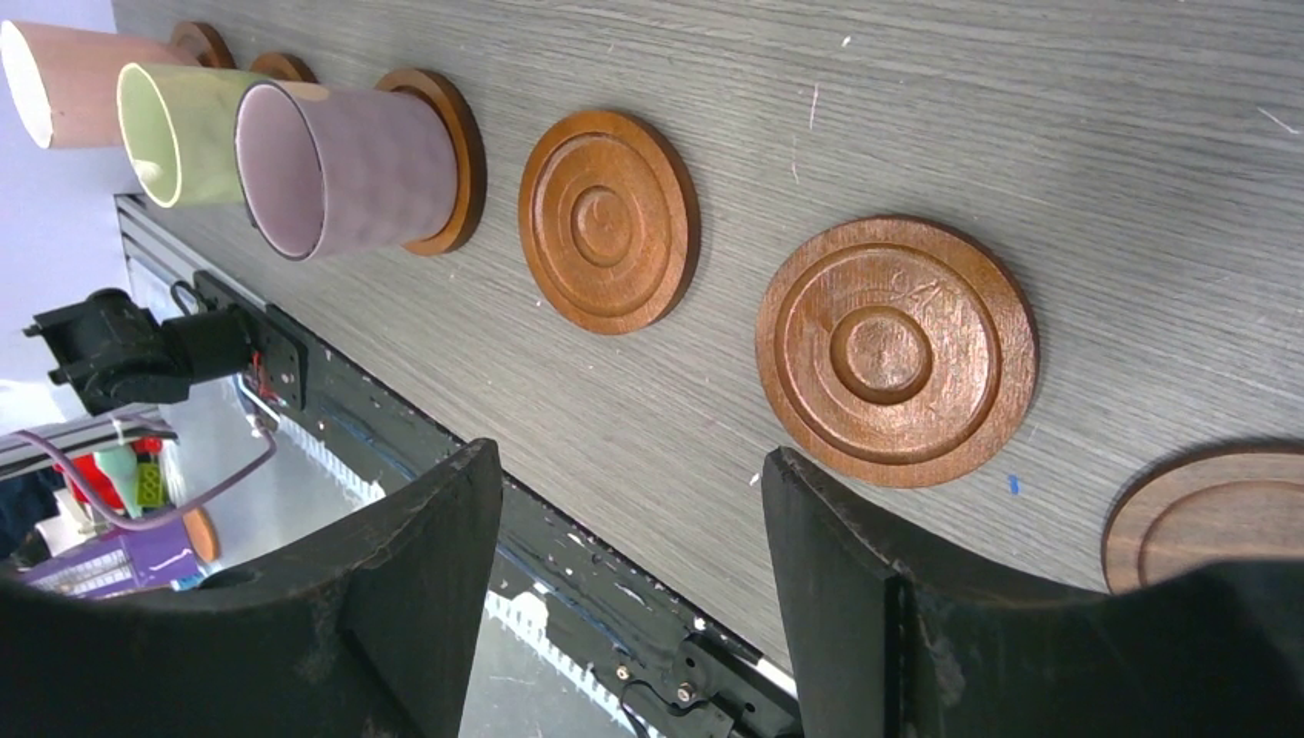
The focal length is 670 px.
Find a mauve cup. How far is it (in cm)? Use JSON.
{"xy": [346, 162], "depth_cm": 32.3}
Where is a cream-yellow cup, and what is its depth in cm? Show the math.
Pixel: (179, 100)
Endpoints: (183, 205), (193, 68)
Span in the image = sqrt((193 - 183)^2 + (205 - 68)^2) = 137 px
Actual span ≈ 8.4 cm
Depth = focal length * actual span / span in the image = 670 * 8.4 / 137 = 41.1 cm
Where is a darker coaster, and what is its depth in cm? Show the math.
Pixel: (894, 323)
Endpoints: (757, 352), (1035, 352)
Span in the image = 1035 - 757 = 278 px
Actual span ≈ 10.7 cm
Depth = focal length * actual span / span in the image = 670 * 10.7 / 278 = 25.8 cm
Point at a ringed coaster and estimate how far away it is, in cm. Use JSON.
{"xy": [1215, 511], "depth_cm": 21.2}
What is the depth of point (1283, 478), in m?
0.200
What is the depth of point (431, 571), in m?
0.101
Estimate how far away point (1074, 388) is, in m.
0.233
